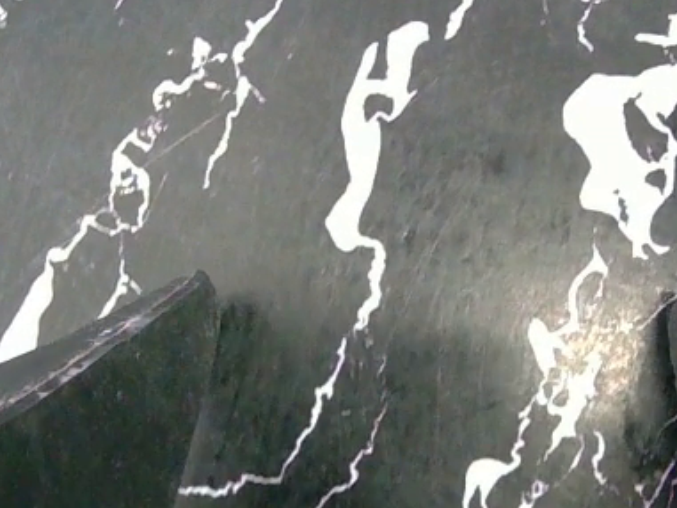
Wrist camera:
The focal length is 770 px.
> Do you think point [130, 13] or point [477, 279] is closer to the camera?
point [477, 279]
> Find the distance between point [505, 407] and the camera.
around 5.8 inches
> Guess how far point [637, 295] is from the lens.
around 5.8 inches
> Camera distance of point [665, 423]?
around 5.6 inches
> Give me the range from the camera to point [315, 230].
around 6.3 inches
